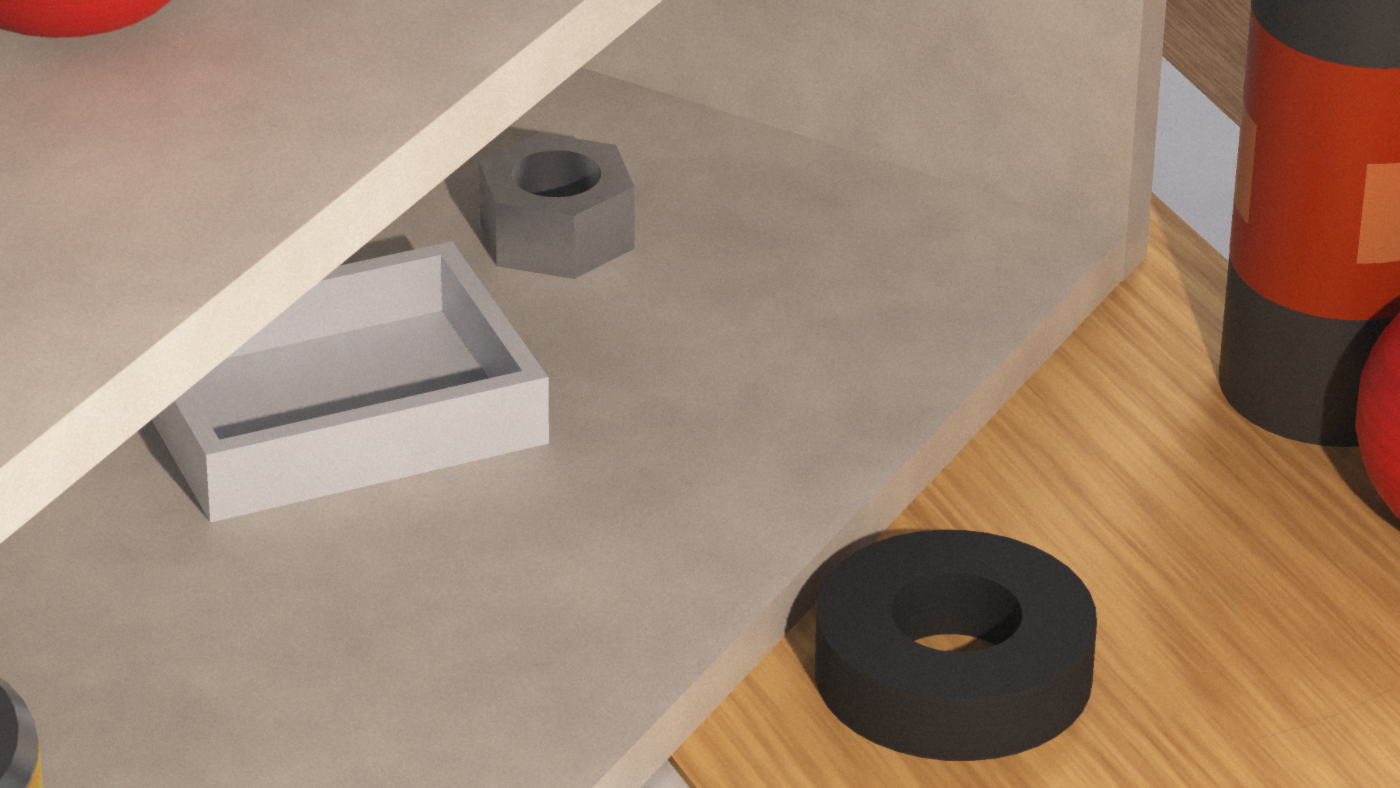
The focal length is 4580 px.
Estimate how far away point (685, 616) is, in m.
1.116
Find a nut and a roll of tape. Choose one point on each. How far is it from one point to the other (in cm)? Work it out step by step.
Nut: at (556, 205), depth: about 123.3 cm
Roll of tape: at (949, 686), depth: about 108.8 cm
Offset in the image plane: about 15.5 cm
Depth offset = 123.3 - 108.8 = 14.5 cm
Total distance = sqrt(offset in the image plane^2 + depth offset^2) = sqrt(15.5^2 + 14.5^2) = 21.2 cm
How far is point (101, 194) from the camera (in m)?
0.878
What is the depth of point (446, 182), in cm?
128.1
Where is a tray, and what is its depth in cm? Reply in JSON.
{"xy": [360, 389], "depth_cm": 119.0}
